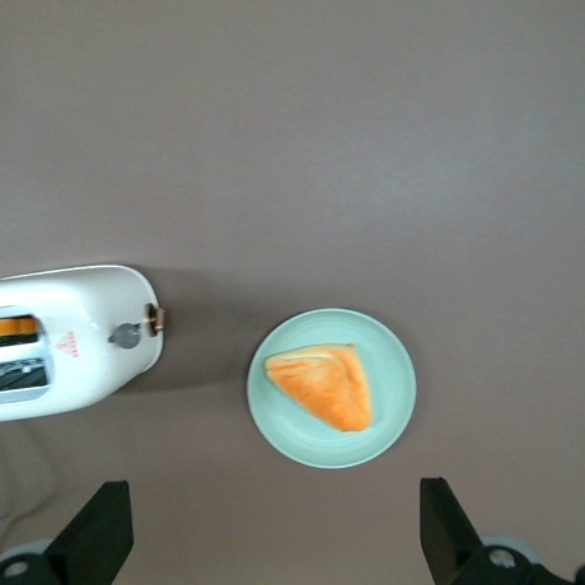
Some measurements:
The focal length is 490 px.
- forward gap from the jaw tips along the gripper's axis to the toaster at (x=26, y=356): 29.5 cm.
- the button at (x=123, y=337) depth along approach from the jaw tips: 30.1 cm.
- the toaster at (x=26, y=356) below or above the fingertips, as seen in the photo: Above.
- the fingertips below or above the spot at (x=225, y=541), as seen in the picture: Above.
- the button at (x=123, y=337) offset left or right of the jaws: 16.6 cm to the left.
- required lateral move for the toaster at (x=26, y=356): Left.
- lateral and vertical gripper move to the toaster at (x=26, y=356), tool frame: 25.7 cm to the left, then 3.2 cm down.
